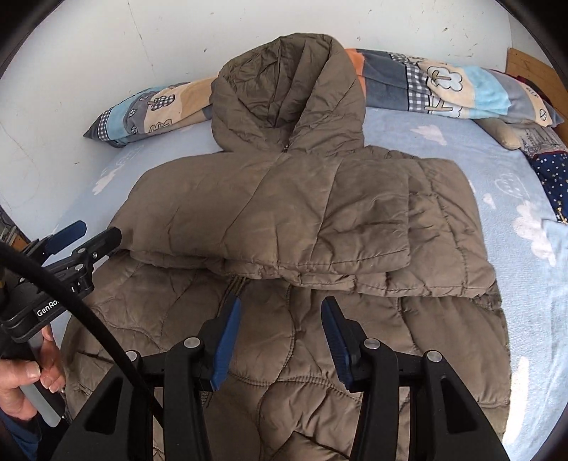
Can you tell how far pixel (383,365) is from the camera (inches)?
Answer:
Depth: 2.4 in.
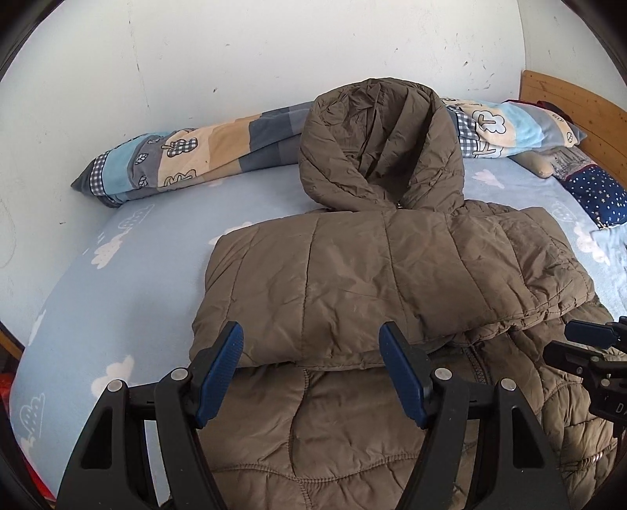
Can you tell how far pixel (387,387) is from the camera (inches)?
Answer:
Depth: 6.0 in.
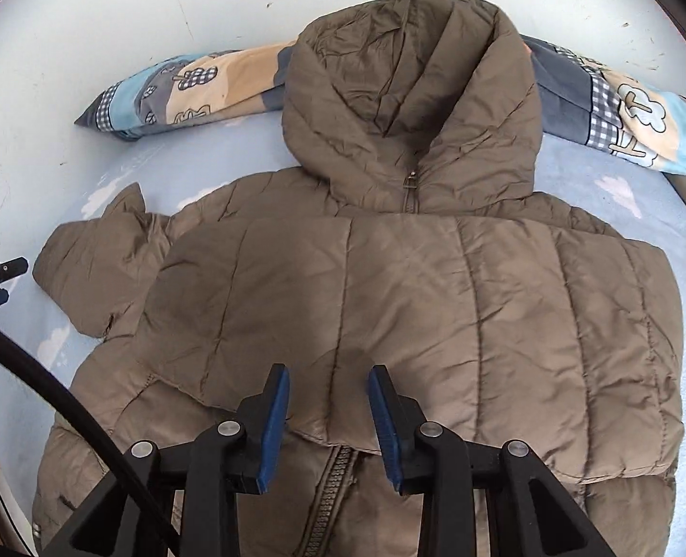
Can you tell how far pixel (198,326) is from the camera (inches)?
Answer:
Depth: 5.9 in.
